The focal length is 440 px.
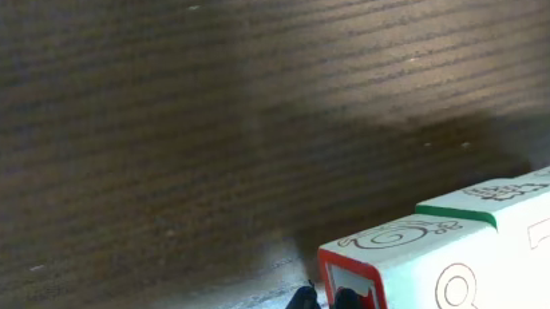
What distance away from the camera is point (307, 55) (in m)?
0.12

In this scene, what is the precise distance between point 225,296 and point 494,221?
0.236 feet

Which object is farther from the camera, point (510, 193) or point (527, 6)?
point (527, 6)

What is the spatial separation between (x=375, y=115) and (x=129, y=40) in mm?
69

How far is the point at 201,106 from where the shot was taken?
0.12 meters

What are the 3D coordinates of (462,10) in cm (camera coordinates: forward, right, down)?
(13.1, 5.9, -4.6)

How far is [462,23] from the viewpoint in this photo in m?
0.13

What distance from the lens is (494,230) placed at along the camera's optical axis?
0.285 feet

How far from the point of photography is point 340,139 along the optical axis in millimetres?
125

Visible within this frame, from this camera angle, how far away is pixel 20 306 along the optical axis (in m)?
0.11

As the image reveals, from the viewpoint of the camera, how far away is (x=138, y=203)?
115mm

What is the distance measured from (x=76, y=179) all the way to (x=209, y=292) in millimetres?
44

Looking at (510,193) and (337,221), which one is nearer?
(510,193)

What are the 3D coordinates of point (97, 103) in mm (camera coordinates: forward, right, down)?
(113, -43, -12)

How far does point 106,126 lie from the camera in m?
0.11

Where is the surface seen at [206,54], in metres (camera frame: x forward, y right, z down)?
(0.117, -0.017, -0.026)

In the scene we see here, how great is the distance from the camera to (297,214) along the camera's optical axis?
0.403ft

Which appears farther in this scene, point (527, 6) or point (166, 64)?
point (527, 6)

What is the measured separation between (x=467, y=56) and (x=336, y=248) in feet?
0.26

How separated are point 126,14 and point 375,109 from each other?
0.07m

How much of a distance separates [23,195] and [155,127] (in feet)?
0.11
